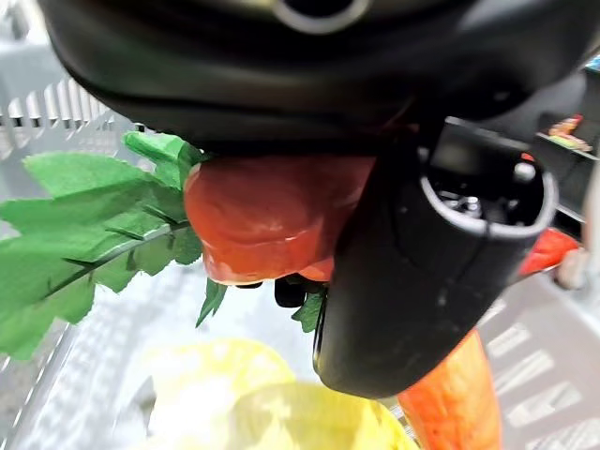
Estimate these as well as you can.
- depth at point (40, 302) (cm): 8
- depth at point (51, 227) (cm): 9
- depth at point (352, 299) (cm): 7
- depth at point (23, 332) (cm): 8
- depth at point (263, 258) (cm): 7
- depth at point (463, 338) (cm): 7
